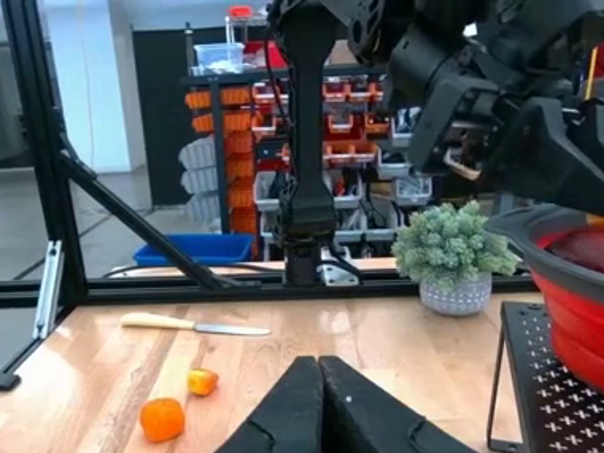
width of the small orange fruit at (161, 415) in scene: 4.1 cm.
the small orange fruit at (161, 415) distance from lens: 48.2 cm.
